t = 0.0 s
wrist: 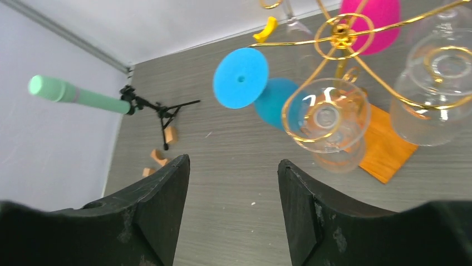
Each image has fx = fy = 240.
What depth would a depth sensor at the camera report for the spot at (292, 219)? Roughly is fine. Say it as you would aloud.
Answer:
Eleven centimetres.
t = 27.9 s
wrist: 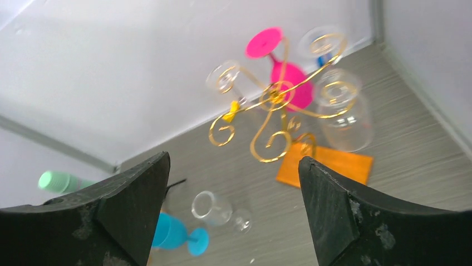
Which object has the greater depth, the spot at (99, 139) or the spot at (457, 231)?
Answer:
The spot at (99, 139).
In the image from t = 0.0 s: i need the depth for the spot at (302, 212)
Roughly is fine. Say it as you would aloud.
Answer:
Nine centimetres.
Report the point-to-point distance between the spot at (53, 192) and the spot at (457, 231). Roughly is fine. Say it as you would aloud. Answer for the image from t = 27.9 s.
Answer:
Sixty-two centimetres.
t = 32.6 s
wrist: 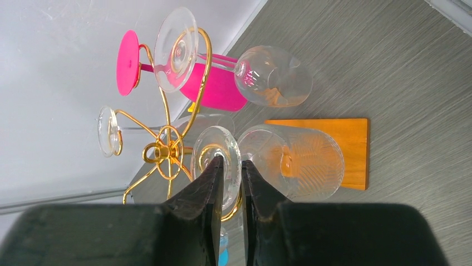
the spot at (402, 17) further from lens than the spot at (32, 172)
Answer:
No.
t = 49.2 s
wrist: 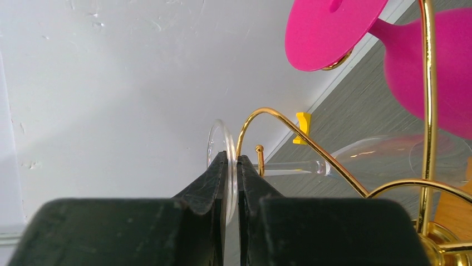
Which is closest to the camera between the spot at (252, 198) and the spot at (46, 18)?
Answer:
The spot at (252, 198).
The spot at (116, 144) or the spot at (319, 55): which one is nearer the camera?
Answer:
The spot at (319, 55).
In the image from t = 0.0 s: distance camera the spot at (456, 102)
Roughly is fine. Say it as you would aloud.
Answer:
Seventeen centimetres.
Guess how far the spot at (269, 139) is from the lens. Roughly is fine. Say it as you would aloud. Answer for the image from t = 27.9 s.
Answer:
Seventy-five centimetres.
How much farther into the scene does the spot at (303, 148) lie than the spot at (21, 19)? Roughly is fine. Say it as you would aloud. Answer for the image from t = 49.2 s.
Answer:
Twenty-six centimetres.
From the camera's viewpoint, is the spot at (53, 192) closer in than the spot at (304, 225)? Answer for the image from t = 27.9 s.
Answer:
Yes.
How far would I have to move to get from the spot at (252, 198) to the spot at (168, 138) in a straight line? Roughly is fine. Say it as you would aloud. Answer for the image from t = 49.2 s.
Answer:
Fifty-two centimetres.
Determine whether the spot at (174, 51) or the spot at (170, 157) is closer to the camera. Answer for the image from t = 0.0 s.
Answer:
The spot at (170, 157).
